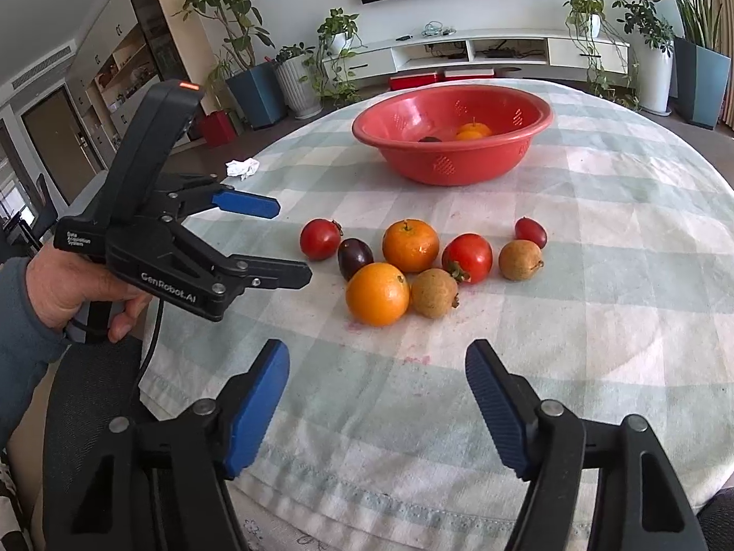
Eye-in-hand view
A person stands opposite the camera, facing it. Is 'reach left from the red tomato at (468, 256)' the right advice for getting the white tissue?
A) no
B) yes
A) no
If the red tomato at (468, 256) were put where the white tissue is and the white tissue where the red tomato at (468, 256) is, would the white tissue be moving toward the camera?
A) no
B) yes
B) yes
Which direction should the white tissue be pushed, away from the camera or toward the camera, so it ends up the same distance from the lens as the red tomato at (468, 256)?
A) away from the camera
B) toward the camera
B) toward the camera
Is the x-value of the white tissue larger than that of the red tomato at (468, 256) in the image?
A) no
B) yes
A) no
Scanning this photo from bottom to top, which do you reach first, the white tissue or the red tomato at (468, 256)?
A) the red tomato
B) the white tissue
A) the red tomato
